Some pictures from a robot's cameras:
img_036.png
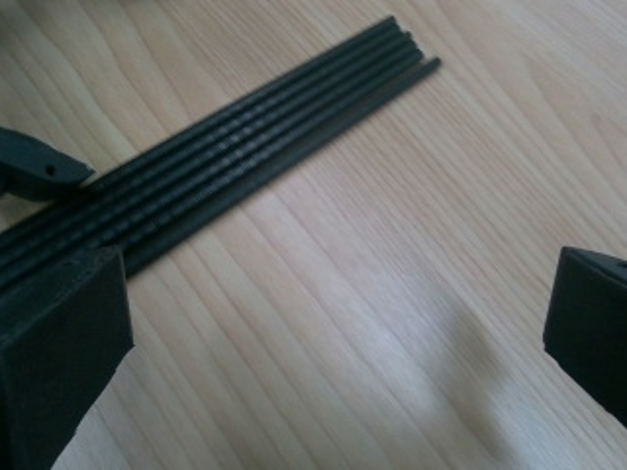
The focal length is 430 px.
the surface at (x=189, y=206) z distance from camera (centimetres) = 12.7
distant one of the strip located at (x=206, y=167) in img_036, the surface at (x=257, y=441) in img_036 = strip located at (x=206, y=167) in img_036
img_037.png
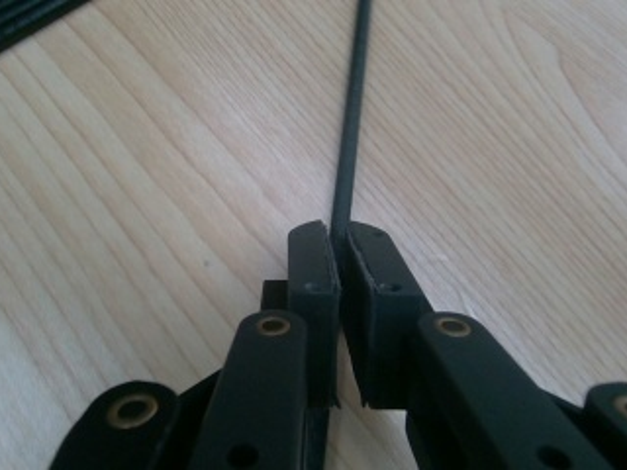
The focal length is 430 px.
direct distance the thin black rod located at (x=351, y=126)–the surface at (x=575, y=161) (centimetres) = 6.6
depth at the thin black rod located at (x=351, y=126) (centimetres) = 12.7
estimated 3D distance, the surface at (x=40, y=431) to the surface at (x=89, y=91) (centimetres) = 9.6
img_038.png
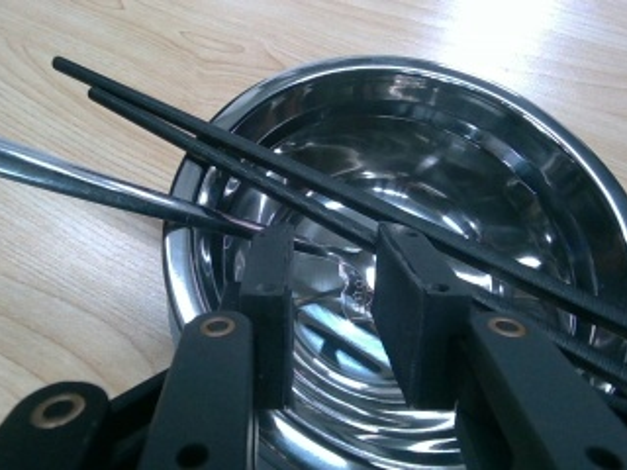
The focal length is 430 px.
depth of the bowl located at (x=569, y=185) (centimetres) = 13.9
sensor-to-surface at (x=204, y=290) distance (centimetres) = 9.9
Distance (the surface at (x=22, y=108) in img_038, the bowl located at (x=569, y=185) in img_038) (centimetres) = 22.4
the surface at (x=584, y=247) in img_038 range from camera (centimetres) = 13.5
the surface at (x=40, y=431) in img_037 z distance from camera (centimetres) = 9.8
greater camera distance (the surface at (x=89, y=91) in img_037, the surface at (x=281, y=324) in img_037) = surface at (x=89, y=91) in img_037
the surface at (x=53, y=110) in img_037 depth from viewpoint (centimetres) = 12.5
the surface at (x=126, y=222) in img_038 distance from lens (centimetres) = 16.6
